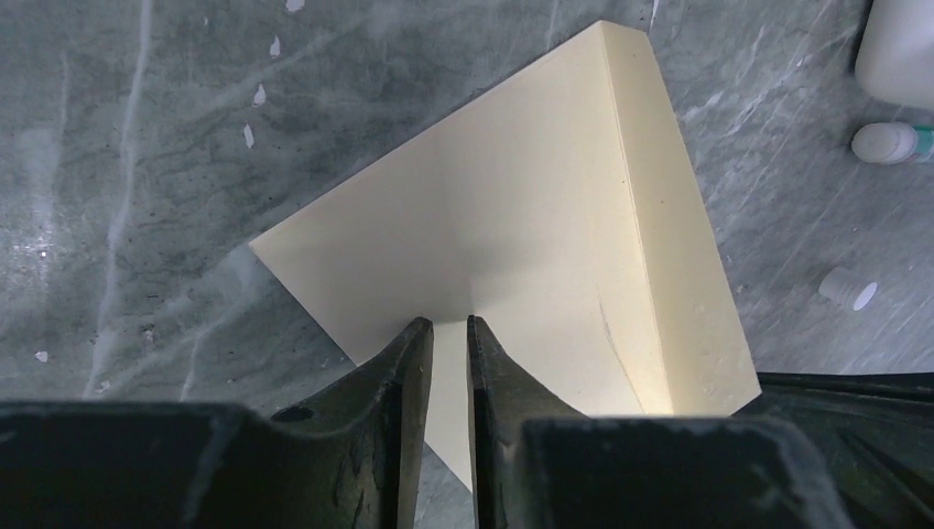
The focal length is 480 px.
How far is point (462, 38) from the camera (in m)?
0.115
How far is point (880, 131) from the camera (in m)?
0.213
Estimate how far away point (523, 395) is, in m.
0.085
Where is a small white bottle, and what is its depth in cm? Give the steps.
Position in the image: (887, 143)
Edge pixels: (892, 122), (892, 163)
Span in pixels = 163 - 122 = 41 px
Actual span ≈ 1.8 cm
Distance from the camera = focal length × actual span / span in pixels = 480 × 1.8 / 41 = 21.1 cm
